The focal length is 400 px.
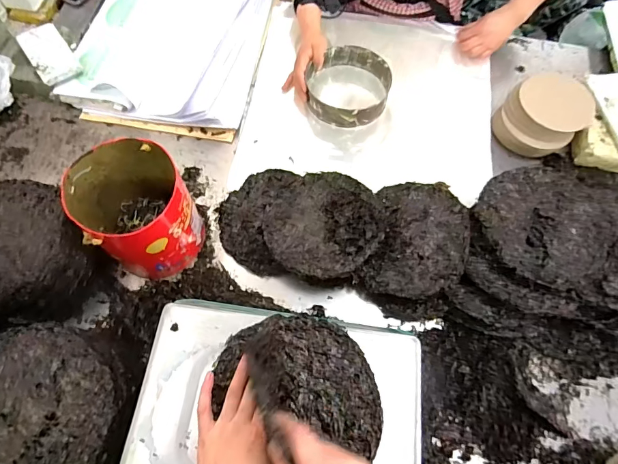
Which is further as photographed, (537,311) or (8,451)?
(537,311)

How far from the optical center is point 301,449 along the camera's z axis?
1.032 ft

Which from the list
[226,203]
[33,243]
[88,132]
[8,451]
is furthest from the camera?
[88,132]

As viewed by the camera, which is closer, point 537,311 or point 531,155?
point 537,311

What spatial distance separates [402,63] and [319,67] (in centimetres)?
37.1

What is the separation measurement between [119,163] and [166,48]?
0.37 meters

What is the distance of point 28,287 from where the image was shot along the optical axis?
22.01 inches

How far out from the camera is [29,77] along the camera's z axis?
83.9 centimetres

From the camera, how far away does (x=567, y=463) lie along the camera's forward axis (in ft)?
1.96

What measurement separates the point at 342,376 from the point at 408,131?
38.46 inches

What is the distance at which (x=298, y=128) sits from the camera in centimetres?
89.4

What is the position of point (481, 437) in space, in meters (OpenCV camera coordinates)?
(0.256, 0.306, 0.599)

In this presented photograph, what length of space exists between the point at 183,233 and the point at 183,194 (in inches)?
2.55

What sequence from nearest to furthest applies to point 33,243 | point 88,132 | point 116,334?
point 33,243 → point 116,334 → point 88,132

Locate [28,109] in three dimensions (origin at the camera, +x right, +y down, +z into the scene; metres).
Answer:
(-0.603, -0.263, 0.840)

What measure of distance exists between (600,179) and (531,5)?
0.40 m

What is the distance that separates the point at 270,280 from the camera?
706mm

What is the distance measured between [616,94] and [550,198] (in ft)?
1.15

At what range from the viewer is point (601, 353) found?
2.148 feet

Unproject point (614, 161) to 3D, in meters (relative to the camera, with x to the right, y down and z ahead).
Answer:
(0.581, -0.134, 0.775)

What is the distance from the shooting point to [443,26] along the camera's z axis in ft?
3.17

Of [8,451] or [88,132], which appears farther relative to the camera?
[88,132]

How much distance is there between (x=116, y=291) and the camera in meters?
0.67
